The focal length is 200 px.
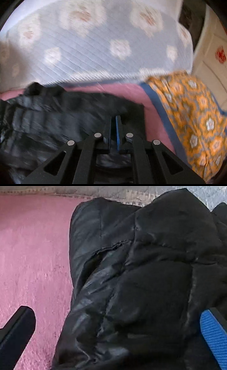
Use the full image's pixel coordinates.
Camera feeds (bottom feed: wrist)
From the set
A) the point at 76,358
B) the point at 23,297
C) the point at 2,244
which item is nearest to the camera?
the point at 76,358

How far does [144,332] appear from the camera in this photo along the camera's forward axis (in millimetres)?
112

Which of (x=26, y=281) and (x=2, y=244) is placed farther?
(x=2, y=244)

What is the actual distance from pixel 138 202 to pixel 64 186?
6.21 inches

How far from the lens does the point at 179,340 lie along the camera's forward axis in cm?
11.1

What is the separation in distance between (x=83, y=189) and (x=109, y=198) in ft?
0.191

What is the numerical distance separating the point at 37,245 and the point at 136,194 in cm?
23.4

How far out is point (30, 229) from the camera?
220 mm

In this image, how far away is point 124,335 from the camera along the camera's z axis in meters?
0.109

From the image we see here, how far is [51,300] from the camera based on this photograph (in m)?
0.154

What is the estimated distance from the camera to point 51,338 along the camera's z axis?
132 millimetres

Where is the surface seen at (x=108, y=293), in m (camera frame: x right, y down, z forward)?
(-0.003, 0.010, 0.124)

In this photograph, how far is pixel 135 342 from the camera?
10.5 cm

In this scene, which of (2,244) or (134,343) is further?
(2,244)

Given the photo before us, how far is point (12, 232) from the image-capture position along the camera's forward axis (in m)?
0.212

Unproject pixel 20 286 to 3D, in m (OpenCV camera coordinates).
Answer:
(-0.080, 0.009, 0.157)

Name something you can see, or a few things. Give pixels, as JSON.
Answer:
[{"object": "black puffer jacket", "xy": [165, 268]}]

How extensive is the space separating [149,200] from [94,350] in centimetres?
31.6
